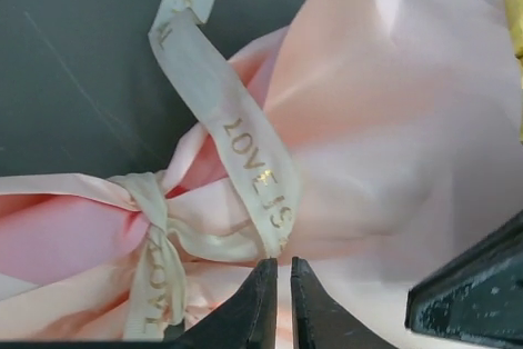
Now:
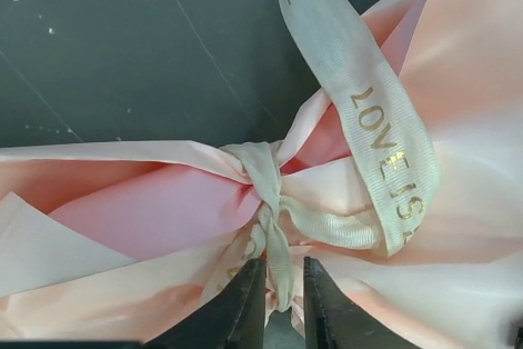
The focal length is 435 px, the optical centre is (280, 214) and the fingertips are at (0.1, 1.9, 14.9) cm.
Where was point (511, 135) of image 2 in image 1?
[355, 153]
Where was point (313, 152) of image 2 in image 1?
[195, 179]
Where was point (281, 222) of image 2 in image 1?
[169, 241]
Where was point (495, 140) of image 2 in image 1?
[340, 157]
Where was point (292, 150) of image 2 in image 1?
[176, 178]
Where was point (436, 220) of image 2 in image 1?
[303, 225]
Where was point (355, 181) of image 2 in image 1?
[233, 199]
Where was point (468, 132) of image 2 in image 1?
[319, 152]
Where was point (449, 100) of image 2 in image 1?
[302, 128]
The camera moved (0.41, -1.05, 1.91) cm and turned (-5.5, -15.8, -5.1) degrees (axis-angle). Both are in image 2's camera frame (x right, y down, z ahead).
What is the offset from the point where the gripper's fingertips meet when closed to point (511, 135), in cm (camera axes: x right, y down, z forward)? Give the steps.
Same point in image 1: (355, 153)
Lens distortion: small
Corrected for the turn = (355, 153) rotated by (5.5, 15.8, 5.1) degrees = (499, 115)
Shift in y = 115 - 135 = -20 px
Pixels from centre = 115 - 214 = -99 px
Depth = (focal length × move down - pixels from centre × move ahead) / shift = (435 × (-1.05) - (-99) × 1.91) / (-20) = (-456.75 - (-189.09)) / (-20) = -267.66 / (-20) = 13.4 cm
Right of the camera = (x - centre x) × depth / focal length = (511 - 280) × 13.4 / 435 = 7.1 cm
Down from the camera = (y - centre y) × depth / focal length = (135 - 214) × 13.4 / 435 = -2.4 cm
From the fingertips = (right, down, depth) - fingertips = (7.1, -2.4, 13.4) - (0.1, 1.9, 14.9) = (7.0, -4.3, -1.5) cm
Between the fingers? no
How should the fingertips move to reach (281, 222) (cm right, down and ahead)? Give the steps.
Same point in image 1: (169, 241)
Lens distortion: small
Corrected for the turn = (169, 241) rotated by (5.5, 15.8, 5.1) degrees = (291, 194)
Shift in y = 194 - 222 = -28 px
Pixels from centre = 194 - 214 = -20 px
Depth = (focal length × move down - pixels from centre × move ahead) / shift = (435 × (-1.05) - (-20) × 1.91) / (-28) = (-456.75 - (-38.2)) / (-28) = -418.55 / (-28) = 14.9 cm
Right of the camera = (x - centre x) × depth / focal length = (281 - 280) × 14.9 / 435 = 0.0 cm
Down from the camera = (y - centre y) × depth / focal length = (222 - 214) × 14.9 / 435 = 0.3 cm
From the fingertips = (right, down, depth) - fingertips = (0.0, 0.3, 14.9) - (0.1, 1.9, 14.9) = (-0.1, -1.6, 0.0) cm
Between the fingers? maybe
